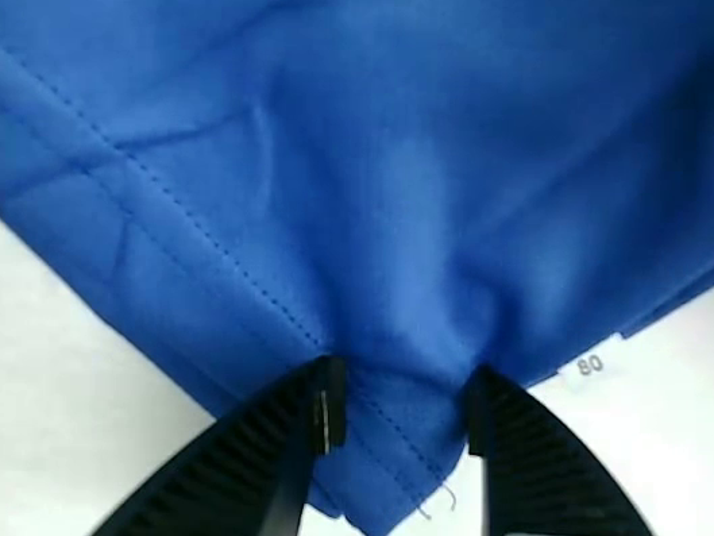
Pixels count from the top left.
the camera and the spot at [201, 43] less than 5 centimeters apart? no
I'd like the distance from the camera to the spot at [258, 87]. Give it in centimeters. The camera is 11.0 centimeters from the spot at [258, 87].
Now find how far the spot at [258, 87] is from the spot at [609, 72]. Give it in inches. It's about 2.4 inches.
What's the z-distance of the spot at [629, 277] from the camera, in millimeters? It's about 117 millimeters away.
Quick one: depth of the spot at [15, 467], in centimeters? The spot at [15, 467] sits about 13.8 centimeters away.
